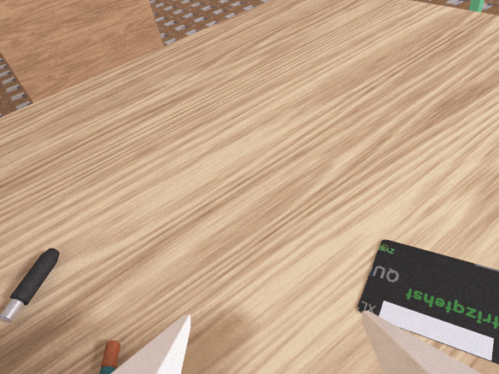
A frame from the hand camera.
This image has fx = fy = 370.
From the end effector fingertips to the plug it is 17.4 cm.
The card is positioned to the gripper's right.
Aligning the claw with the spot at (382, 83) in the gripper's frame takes 11.9 cm to the right and 12.8 cm up.
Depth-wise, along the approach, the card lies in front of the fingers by 3.5 cm.
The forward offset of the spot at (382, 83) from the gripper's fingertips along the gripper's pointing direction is 22.7 cm.
